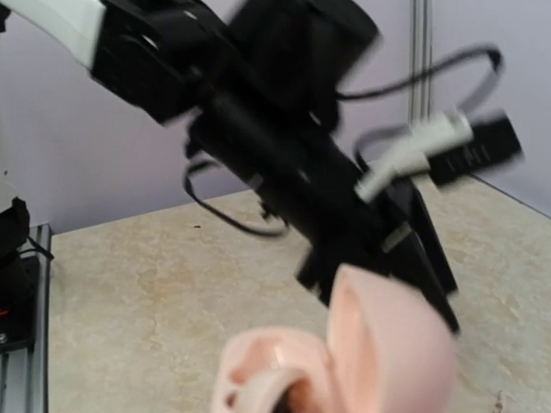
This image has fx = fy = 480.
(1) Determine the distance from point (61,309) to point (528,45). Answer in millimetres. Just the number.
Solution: 766
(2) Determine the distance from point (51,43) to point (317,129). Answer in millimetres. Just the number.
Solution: 570
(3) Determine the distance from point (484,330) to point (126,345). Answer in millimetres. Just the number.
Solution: 382
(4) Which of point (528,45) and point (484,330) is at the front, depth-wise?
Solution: point (484,330)
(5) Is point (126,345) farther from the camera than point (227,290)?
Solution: no
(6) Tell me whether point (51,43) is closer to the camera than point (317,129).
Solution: no
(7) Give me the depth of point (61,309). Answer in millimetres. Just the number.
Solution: 563
